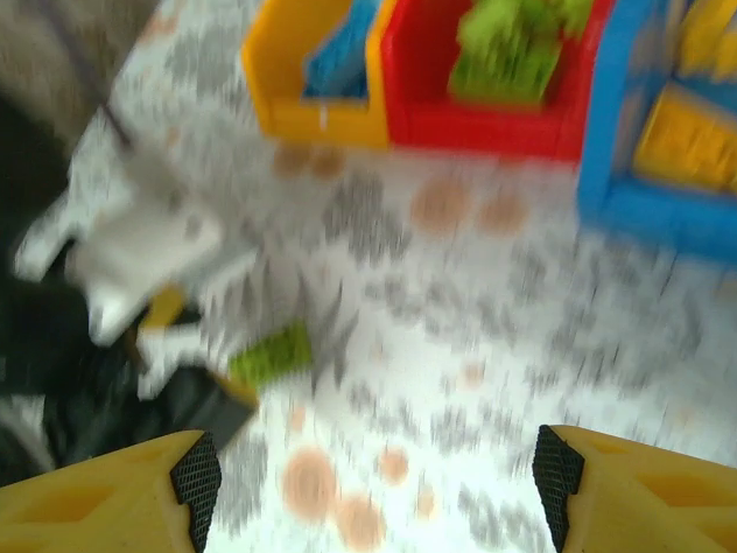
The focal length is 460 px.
Operator: What's the distance from my viewpoint to point <692, 230>? Use cm. Just the number.
Robot: 18.4
Operator: Which is the far one, point <29, 387> or point <267, 519>?
Robot: point <267, 519>
Operator: How far away does point <276, 481> sit from the point where this was shot? Use cm. Just the number.
Robot: 29.1
Operator: Please report the distance between the lens and point <63, 498>. Use cm. Just the number.
Robot: 6.9
Operator: What's the range from the camera to point <44, 35>? Use cm. Just the number.
Robot: 56.1
